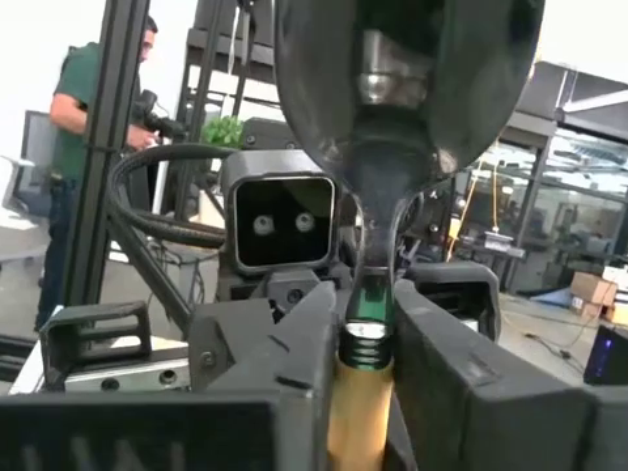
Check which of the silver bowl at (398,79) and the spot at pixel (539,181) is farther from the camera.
The spot at pixel (539,181), it's more distant.
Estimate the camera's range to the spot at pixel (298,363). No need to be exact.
It's 66mm away.
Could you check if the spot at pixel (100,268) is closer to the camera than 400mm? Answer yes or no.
No.
